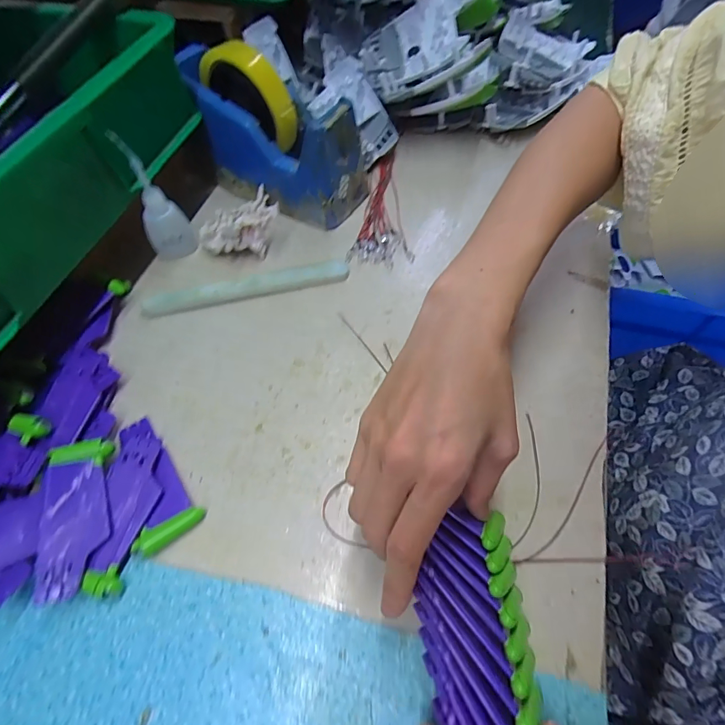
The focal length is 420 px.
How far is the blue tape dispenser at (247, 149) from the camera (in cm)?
40.0
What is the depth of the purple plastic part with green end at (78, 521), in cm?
25.9
